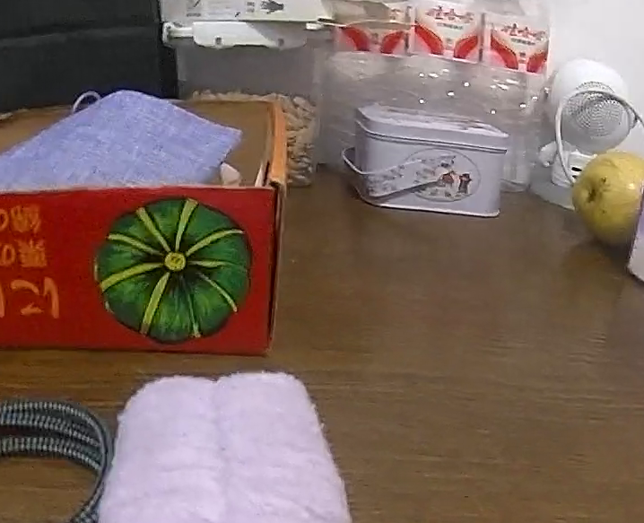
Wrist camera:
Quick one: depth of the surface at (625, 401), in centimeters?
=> ~26.7 centimeters.
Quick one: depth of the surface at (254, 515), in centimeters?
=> ~12.4 centimeters.
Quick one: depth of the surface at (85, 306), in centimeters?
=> ~24.9 centimeters.
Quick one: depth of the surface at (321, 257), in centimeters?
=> ~37.5 centimeters.
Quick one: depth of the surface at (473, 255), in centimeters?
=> ~40.8 centimeters.
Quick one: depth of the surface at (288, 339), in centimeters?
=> ~28.3 centimeters.
